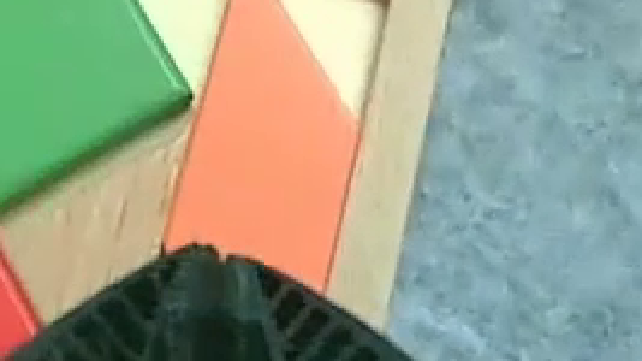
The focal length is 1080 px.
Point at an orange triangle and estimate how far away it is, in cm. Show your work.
Location: (260, 191)
Edges: (202, 99), (356, 141)
Apparent size = √((356 − 202)² + (141 − 99)²) = 160 px
True size ≈ 2.5 cm
Depth = focal length × true size / apparent size = 1080 × 2.5 / 160 = 16.9 cm
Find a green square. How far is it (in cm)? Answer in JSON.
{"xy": [42, 66], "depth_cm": 16.8}
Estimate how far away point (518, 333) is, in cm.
16.9
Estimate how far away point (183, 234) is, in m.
0.163
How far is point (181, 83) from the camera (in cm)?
16.8
